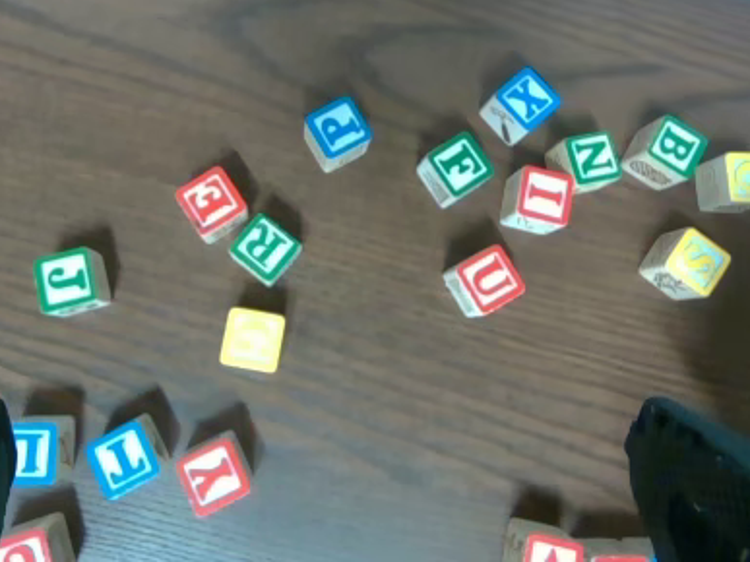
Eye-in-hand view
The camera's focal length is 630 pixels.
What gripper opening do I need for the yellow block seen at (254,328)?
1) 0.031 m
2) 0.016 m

1) 0.031 m

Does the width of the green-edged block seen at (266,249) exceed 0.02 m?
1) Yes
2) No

1) Yes

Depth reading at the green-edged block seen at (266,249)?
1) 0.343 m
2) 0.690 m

1) 0.343 m

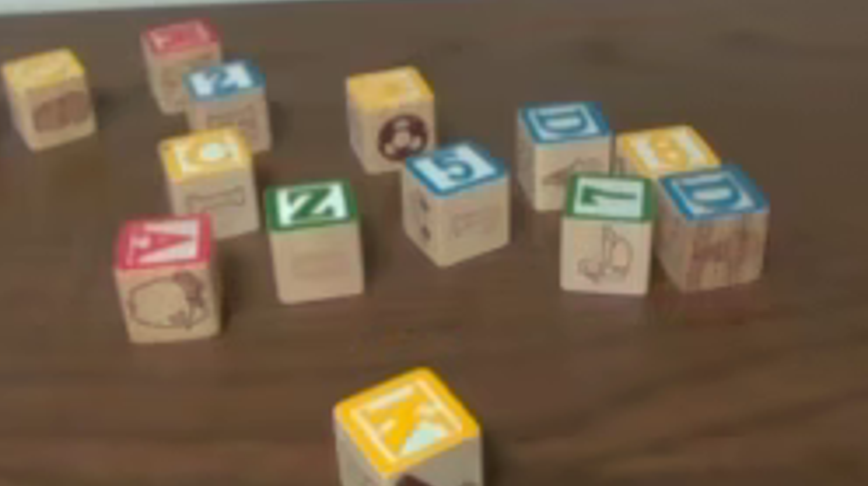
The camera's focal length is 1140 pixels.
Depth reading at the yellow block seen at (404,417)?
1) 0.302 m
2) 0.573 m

1) 0.302 m

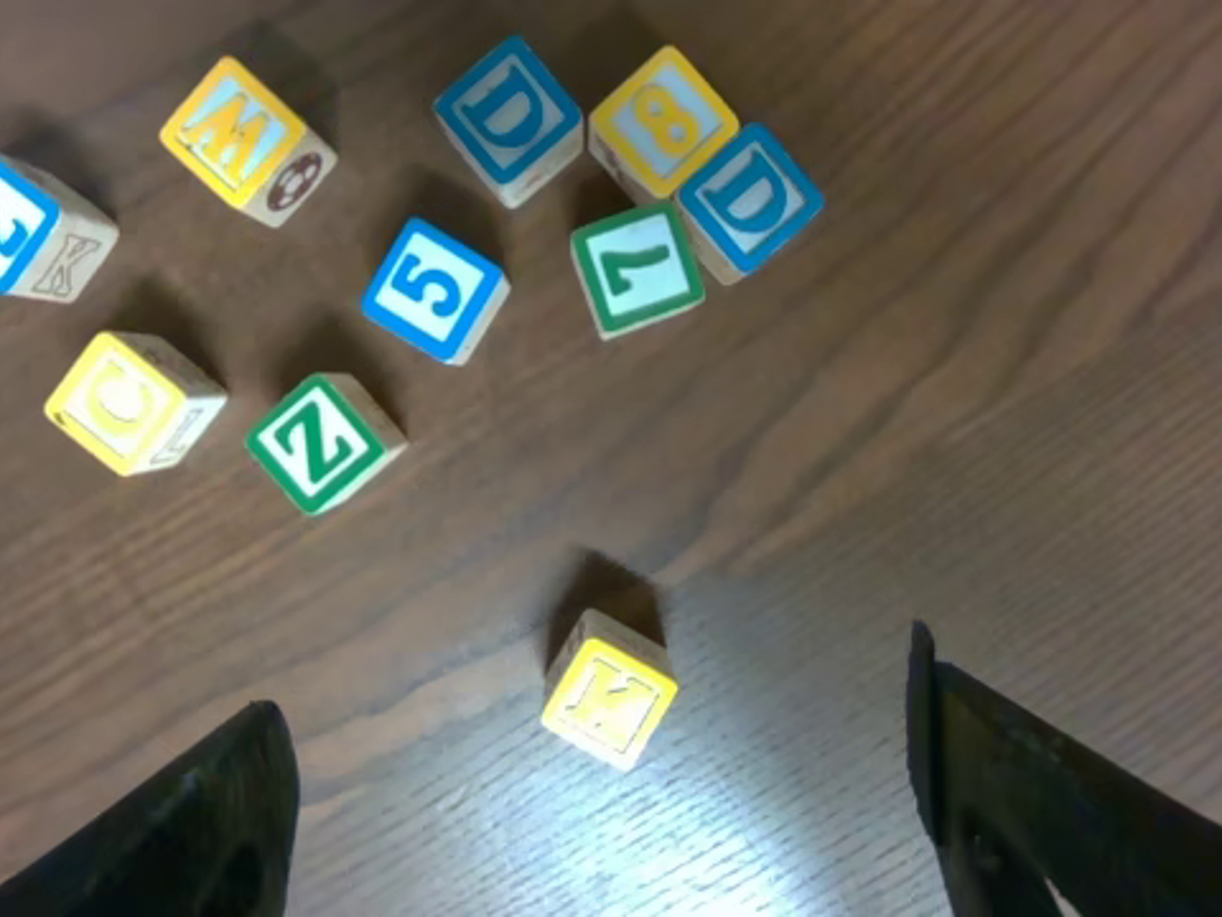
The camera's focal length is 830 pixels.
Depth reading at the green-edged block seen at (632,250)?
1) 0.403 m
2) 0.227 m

2) 0.227 m

